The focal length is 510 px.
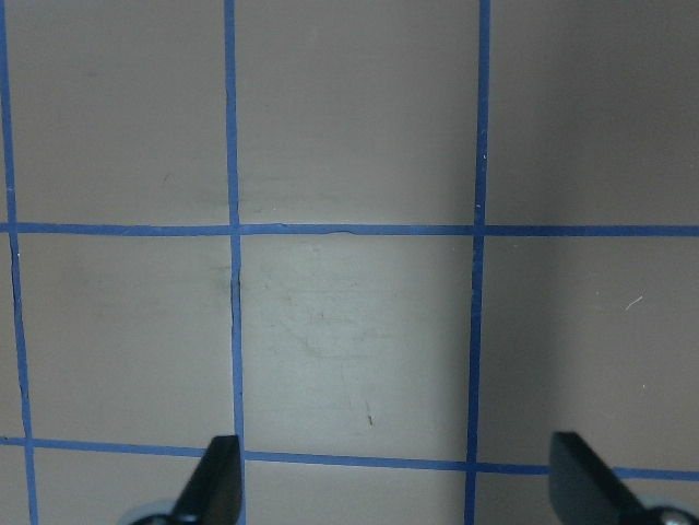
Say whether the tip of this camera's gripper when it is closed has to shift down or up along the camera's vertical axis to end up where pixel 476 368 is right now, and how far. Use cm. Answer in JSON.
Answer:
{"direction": "down", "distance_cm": 4.7}

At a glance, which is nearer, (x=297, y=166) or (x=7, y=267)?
(x=297, y=166)

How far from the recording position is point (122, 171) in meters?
0.512

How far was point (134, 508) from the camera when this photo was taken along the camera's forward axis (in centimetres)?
55.3

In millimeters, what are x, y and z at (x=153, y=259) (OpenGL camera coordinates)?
(-207, 2, -520)

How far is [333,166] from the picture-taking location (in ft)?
1.612

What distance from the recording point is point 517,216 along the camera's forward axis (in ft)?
1.573

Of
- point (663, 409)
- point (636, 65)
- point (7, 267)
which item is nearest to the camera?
point (636, 65)

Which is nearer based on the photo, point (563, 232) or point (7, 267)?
point (563, 232)

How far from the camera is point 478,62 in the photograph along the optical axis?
0.468 metres

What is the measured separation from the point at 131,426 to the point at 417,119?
1.432 ft

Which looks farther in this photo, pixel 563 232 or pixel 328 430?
pixel 328 430

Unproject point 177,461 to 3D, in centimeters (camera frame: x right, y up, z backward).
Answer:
(-19.0, -21.4, -54.2)

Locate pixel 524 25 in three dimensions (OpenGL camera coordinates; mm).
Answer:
(155, 215, -460)

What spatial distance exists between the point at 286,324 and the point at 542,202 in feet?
0.904

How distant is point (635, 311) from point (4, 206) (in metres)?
0.644

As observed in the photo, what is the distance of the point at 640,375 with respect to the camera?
0.484 meters

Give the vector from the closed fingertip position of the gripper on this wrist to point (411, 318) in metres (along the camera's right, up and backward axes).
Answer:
(0.044, 0.002, -0.340)

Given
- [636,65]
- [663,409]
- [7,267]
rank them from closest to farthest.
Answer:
[636,65], [663,409], [7,267]

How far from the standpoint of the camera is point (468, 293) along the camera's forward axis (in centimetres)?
49.2

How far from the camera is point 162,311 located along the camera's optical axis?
525 millimetres

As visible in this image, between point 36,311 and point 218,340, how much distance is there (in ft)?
0.665

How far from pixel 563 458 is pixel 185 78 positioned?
0.483m

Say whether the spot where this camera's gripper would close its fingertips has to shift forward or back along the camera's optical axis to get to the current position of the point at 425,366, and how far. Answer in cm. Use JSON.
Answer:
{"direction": "forward", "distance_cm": 34.4}

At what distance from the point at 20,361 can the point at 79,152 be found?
0.237m

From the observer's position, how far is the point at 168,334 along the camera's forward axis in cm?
52.7

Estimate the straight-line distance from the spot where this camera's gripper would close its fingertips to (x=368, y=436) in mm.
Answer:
378
